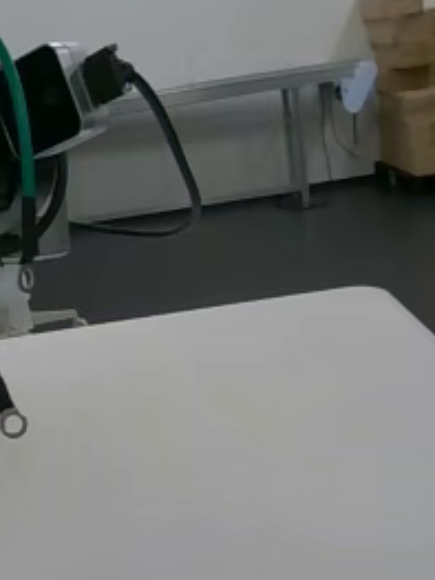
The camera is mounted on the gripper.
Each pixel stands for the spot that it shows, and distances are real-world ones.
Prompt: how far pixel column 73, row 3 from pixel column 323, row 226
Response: 1.838 metres

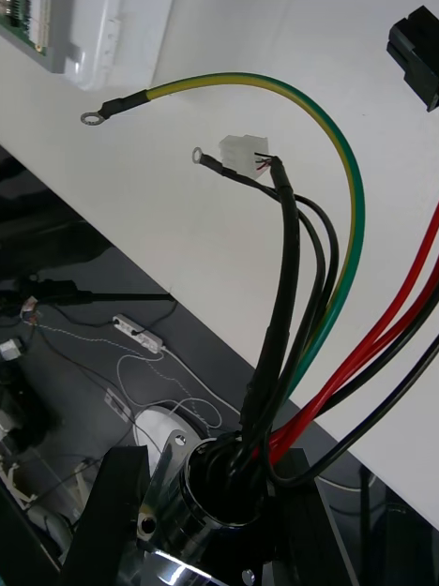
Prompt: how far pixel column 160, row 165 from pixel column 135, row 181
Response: 0.056 metres

